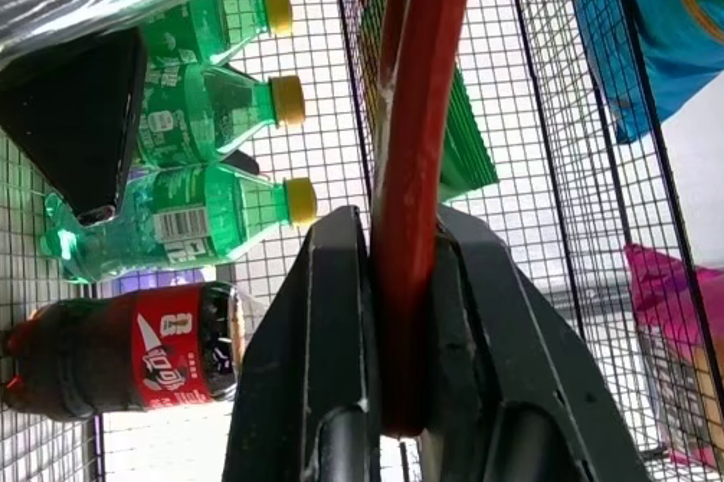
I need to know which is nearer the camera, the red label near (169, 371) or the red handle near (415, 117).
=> the red handle
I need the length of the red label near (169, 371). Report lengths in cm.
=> ~5.5 centimetres
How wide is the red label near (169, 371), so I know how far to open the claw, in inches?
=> ~1.2 inches
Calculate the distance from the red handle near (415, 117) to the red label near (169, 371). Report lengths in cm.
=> ~23.6 centimetres
